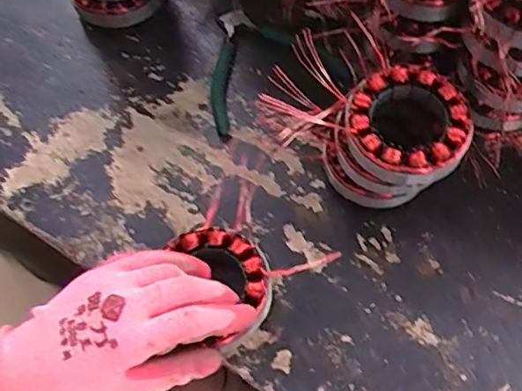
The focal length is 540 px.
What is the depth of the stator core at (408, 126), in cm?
38.5
